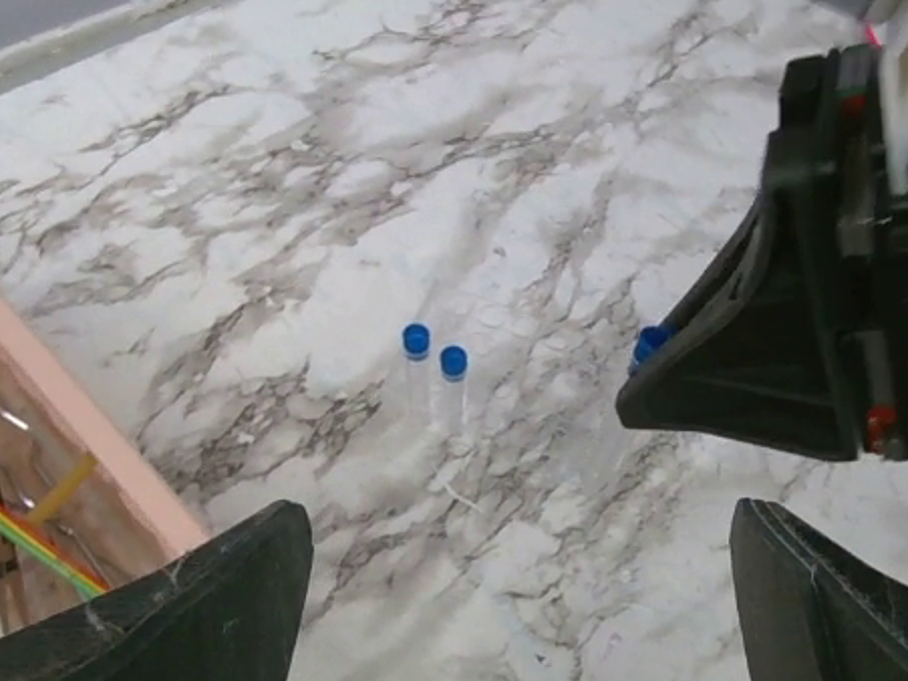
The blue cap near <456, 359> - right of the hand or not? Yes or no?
no
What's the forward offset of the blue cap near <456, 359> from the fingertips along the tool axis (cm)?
19.6 cm
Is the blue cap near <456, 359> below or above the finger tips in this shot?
above
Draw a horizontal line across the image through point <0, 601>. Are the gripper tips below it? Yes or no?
no
